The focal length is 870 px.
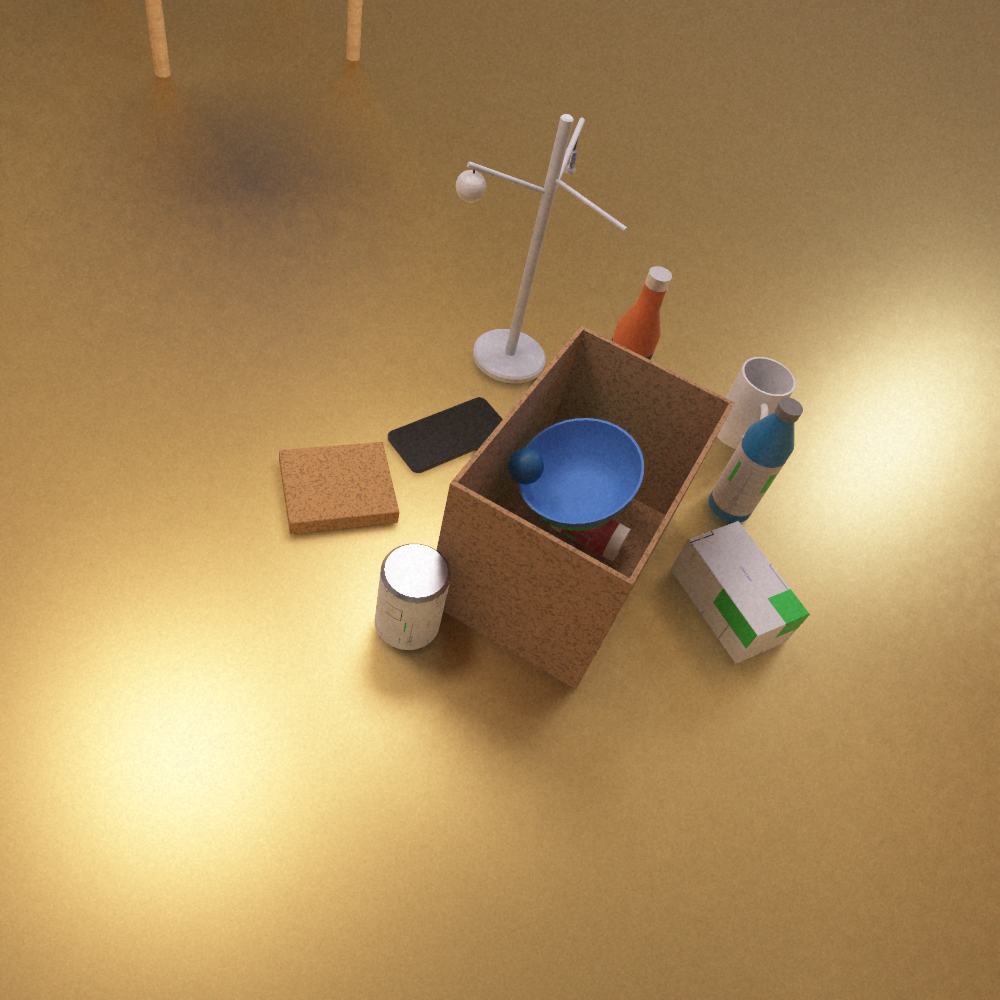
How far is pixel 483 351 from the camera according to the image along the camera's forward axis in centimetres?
127.5

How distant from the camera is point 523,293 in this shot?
1191mm

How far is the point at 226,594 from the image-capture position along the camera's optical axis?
97.5 cm

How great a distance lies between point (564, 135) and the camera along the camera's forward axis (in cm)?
101.1

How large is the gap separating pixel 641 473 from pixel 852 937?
0.510 m

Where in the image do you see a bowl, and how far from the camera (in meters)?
(584, 472), 1.018 meters

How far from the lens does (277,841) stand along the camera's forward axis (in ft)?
2.703

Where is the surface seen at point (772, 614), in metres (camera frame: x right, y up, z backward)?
(0.315, -0.132, -1.004)

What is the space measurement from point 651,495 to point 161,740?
2.141 feet

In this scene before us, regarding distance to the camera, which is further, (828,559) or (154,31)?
(154,31)

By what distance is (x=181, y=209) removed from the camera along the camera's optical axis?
4.522ft

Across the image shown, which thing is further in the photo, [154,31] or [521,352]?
[154,31]

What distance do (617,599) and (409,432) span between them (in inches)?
17.45

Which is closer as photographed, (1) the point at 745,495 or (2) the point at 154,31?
(1) the point at 745,495

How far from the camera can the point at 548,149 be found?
1.684m

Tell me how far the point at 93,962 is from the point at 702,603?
72.6cm

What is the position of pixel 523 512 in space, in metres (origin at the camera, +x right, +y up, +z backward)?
(0.030, -0.016, -1.117)

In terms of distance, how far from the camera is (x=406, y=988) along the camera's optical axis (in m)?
0.767

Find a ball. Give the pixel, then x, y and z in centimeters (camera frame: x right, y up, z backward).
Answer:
[525,466], at (2.8, 3.6, -93.9)
